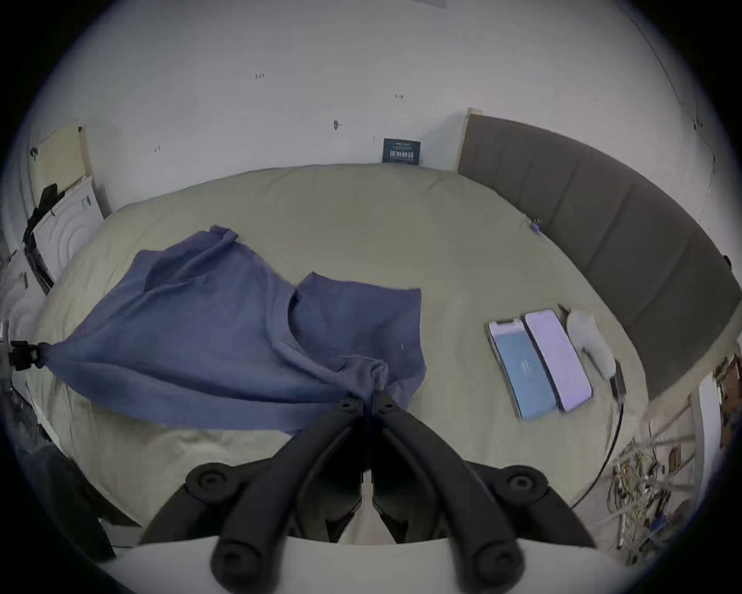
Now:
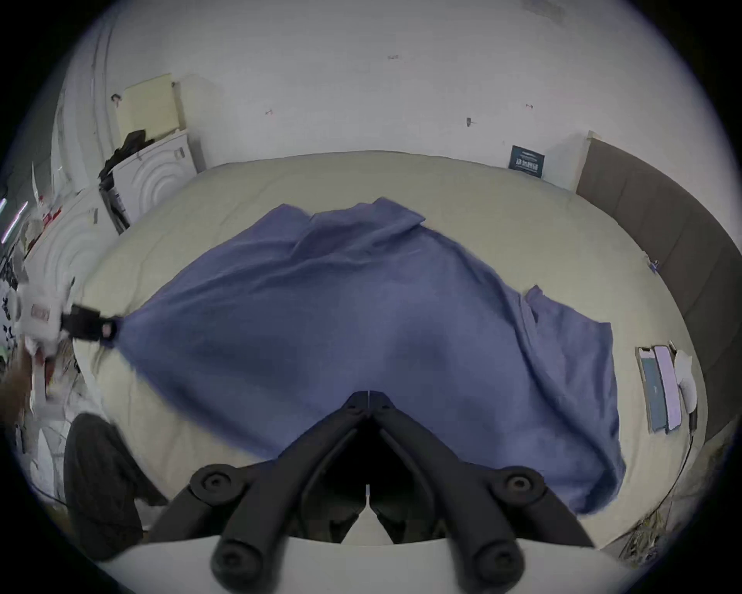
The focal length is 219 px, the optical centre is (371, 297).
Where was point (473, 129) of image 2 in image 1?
[341, 131]
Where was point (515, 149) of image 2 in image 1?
[387, 141]
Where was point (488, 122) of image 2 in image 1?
[356, 121]
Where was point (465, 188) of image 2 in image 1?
[307, 196]
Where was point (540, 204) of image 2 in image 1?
[391, 193]
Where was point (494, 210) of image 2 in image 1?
[322, 214]
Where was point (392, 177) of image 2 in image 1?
[242, 202]
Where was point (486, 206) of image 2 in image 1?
[315, 212]
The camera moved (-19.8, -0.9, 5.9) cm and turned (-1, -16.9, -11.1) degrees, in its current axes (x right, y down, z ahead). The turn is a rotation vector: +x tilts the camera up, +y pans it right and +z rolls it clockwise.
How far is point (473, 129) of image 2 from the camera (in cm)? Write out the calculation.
Match in image 1: (341, 131)
Lens distortion: too large to triangulate
Depth ≈ 70.6 cm
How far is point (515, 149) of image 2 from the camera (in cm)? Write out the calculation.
Match in image 1: (387, 141)
Lens distortion: too large to triangulate
Depth ≈ 70.1 cm
